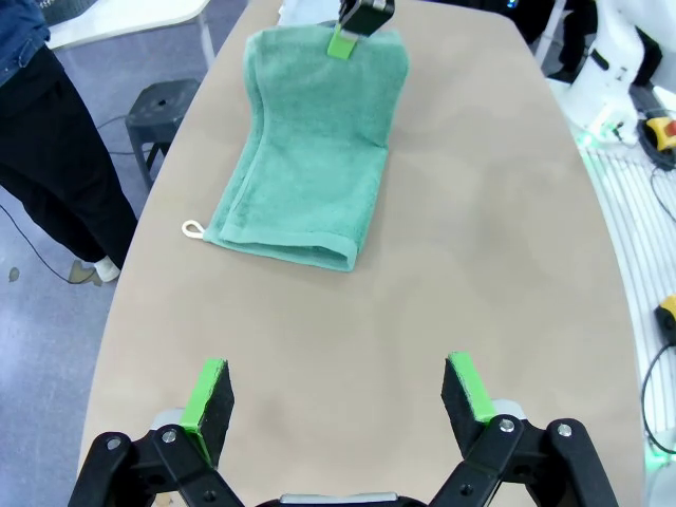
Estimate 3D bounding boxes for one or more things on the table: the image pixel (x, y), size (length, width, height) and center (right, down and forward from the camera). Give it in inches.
- green towel: [302, 188], [7.6, 7.1, 6.2], [-1.5, -4.6, 14.9] in

